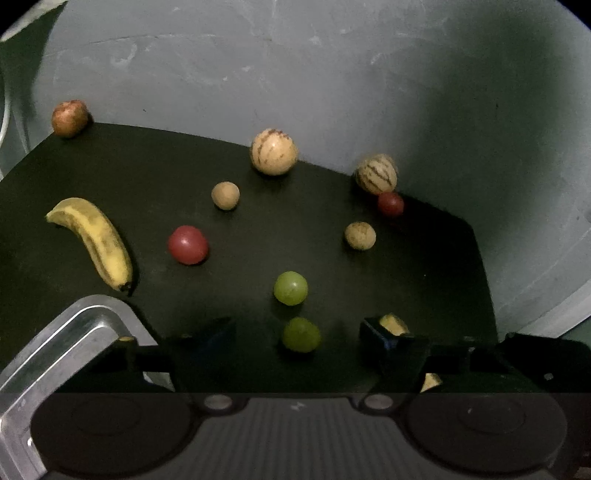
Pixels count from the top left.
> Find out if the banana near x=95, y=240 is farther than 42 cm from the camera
nope
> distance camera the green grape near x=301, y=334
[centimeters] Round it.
I'd estimate 18 cm.
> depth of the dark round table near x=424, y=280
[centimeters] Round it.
26 cm or so.
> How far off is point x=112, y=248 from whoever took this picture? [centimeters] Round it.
Close to 17 cm.
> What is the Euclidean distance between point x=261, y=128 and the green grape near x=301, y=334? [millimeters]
About 255 mm.
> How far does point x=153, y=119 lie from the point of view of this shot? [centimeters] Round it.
Depth: 31 cm.
